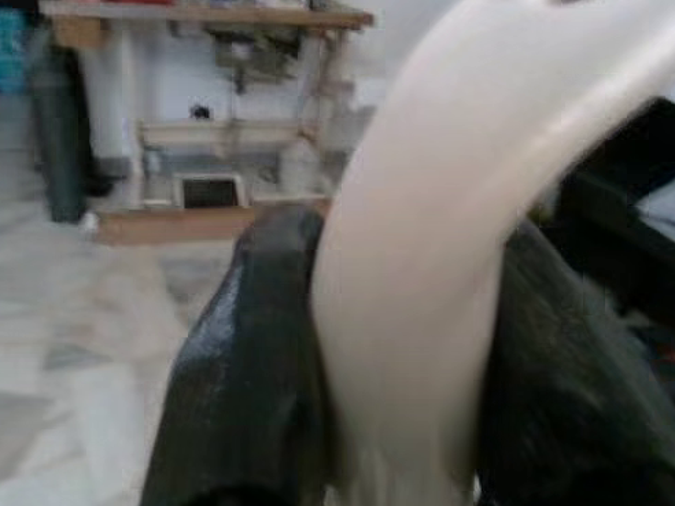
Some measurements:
### depth from camera for the spot at pixel x=297, y=285
A: 67 millimetres
B: 36 millimetres
A: 67 millimetres

### Say the depth of the spot at pixel x=361, y=462.
A: 69 millimetres
B: 14 millimetres
C: 41 millimetres
D: 24 millimetres
A: 69 millimetres

### I need the actual distance from the spot at pixel x=332, y=475 to the spot at pixel x=297, y=285, not the on-screen one.
A: 24 millimetres
B: 41 millimetres
A: 24 millimetres

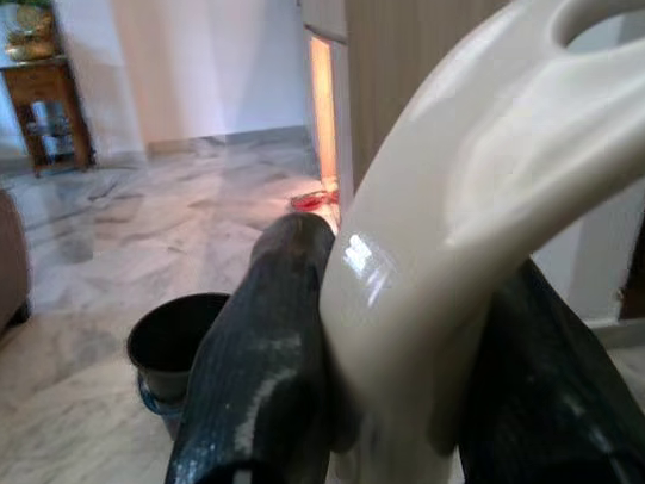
### depth from camera for the spot at pixel x=165, y=427
A: 1106 millimetres
B: 669 millimetres
C: 3021 millimetres
D: 1828 millimetres
A: 1106 millimetres

### Say the depth of the spot at pixel x=155, y=318.
A: 1062 millimetres
B: 1744 millimetres
C: 2863 millimetres
A: 1062 millimetres

### I need the actual distance from the spot at pixel x=317, y=309 to the spot at pixel x=447, y=422, not the on-screen one.
A: 54 millimetres
B: 24 millimetres
C: 36 millimetres
B: 24 millimetres

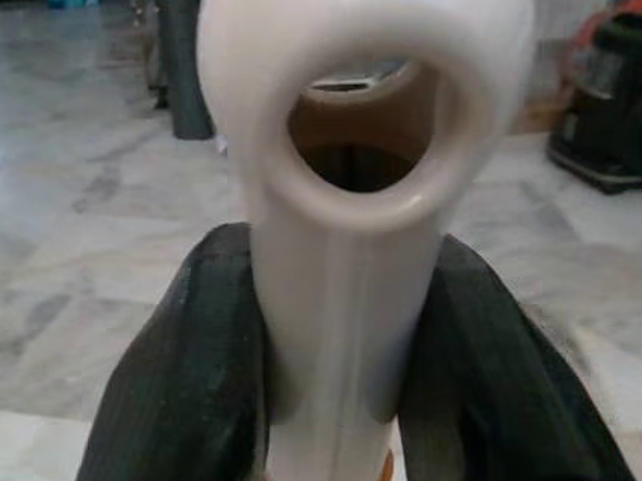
### depth from camera for the spot at pixel x=332, y=353
A: 43 millimetres
B: 73 millimetres
B: 73 millimetres

### Say the depth of the spot at pixel x=276, y=262.
A: 294 millimetres
B: 31 millimetres
C: 139 millimetres
D: 66 millimetres
D: 66 millimetres

### I need the actual distance from the spot at pixel x=276, y=262 to the spot at pixel x=332, y=353, not the on-screen one.
14 millimetres.

